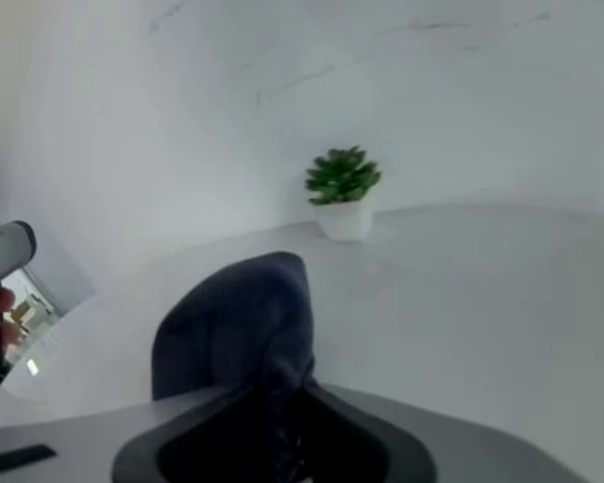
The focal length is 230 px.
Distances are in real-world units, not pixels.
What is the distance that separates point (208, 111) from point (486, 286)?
32.7cm

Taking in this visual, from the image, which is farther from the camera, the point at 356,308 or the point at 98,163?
the point at 98,163

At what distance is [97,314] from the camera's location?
1.048 feet

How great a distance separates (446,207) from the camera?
0.763 feet

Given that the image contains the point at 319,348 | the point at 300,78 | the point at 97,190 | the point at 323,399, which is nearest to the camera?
the point at 323,399

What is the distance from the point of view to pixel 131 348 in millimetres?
213

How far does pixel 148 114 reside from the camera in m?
0.276

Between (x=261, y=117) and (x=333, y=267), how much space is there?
0.180 metres

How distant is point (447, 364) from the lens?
0.114m

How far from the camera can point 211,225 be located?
359mm

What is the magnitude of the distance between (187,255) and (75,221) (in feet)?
1.696

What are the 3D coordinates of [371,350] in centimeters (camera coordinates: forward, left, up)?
(13.9, -4.6, -6.9)

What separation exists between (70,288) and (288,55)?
1673mm

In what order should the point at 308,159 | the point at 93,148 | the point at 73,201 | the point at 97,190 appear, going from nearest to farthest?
the point at 308,159 < the point at 93,148 < the point at 97,190 < the point at 73,201

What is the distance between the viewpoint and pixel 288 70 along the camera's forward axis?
212mm

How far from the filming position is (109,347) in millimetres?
229

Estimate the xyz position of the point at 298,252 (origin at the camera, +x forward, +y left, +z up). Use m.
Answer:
(0.255, 0.003, -0.012)

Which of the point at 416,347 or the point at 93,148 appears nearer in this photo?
the point at 416,347

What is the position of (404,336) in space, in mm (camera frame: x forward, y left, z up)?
(139, -67, -60)

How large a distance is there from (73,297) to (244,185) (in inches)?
67.34

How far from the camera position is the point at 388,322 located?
0.498 feet

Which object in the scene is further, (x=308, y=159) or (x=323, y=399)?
(x=308, y=159)

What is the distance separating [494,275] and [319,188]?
0.523 ft
